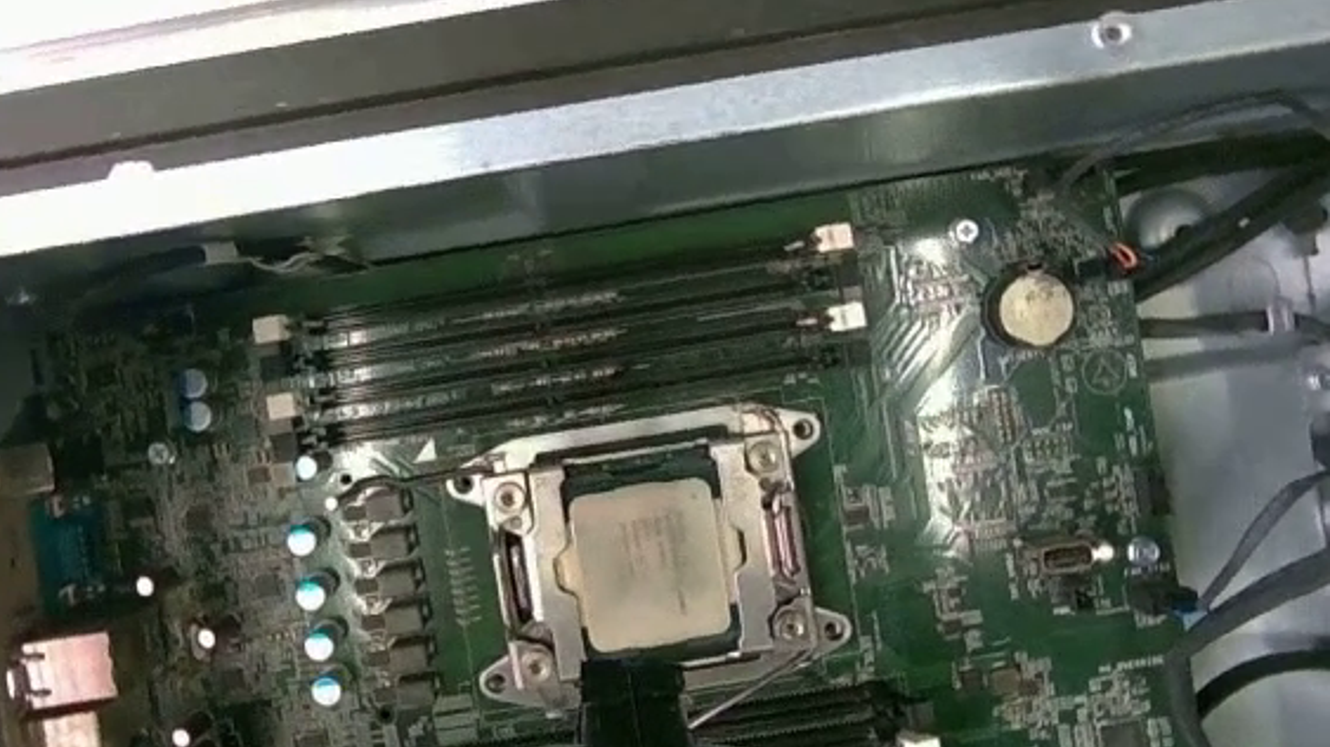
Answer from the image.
Input: Say the depth of the coin battery.
Output: approximately 0.25 m
